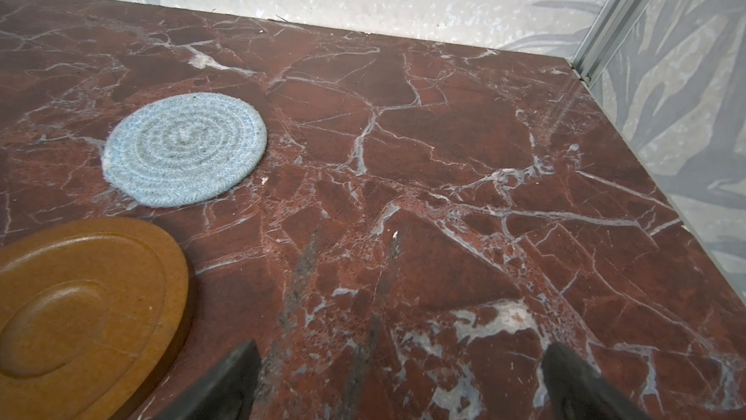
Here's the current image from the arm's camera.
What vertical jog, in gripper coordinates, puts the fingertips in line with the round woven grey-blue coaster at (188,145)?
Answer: 0.02 metres up
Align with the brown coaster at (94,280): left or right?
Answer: left
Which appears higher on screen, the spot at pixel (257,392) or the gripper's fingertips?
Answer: the gripper's fingertips
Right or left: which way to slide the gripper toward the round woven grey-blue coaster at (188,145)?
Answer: left
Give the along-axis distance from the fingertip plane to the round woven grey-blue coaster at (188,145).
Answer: around 0.14 metres
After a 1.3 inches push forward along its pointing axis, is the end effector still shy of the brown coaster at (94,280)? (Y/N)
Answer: Y
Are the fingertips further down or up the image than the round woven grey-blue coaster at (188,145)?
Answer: down
